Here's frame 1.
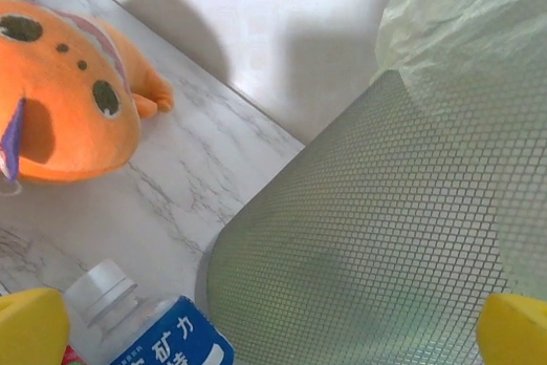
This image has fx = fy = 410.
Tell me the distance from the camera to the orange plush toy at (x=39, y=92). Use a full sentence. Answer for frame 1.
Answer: From where the picture was taken, the orange plush toy at (x=39, y=92) is about 0.21 metres away.
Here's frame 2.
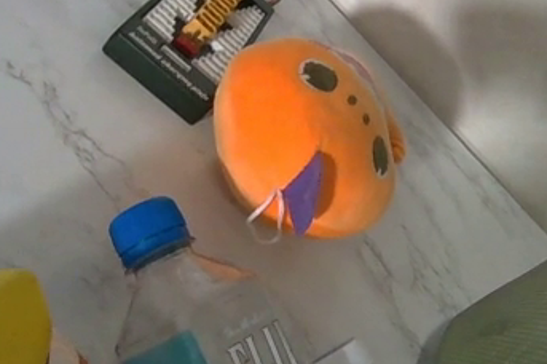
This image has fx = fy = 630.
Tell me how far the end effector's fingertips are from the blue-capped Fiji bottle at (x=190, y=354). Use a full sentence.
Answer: The blue-capped Fiji bottle at (x=190, y=354) is located 0.16 metres from the end effector's fingertips.
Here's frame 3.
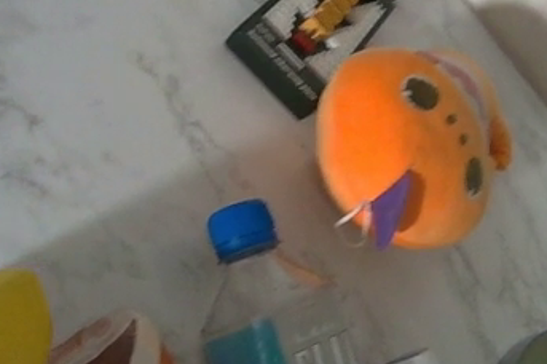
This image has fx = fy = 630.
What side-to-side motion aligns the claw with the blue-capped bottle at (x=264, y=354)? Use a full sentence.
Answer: Laterally, the blue-capped bottle at (x=264, y=354) lies away from the gripper tips by 0.04 metres to the left.
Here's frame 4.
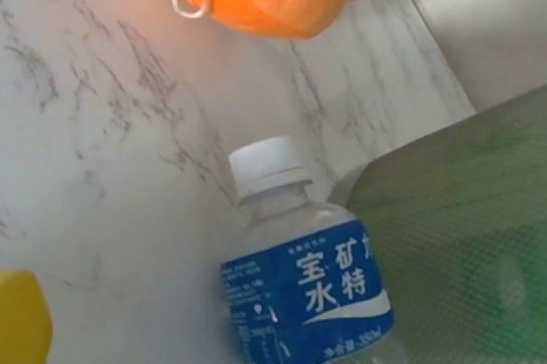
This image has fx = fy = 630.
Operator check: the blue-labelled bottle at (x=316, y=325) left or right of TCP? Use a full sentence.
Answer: To line up with the blue-labelled bottle at (x=316, y=325), the gripper must shift left.
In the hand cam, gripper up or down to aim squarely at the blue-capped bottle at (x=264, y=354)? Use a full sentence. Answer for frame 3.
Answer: Aiming the end effector at the blue-capped bottle at (x=264, y=354) requires, in the camera image, a move down.
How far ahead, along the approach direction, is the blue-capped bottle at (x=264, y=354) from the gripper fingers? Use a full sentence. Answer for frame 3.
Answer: Along the tool axis, the blue-capped bottle at (x=264, y=354) sits beyond the tool tip by 0.10 metres.
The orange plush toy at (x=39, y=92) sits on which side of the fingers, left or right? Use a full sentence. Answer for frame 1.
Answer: Compared with the jaws, the orange plush toy at (x=39, y=92) is off to the left.
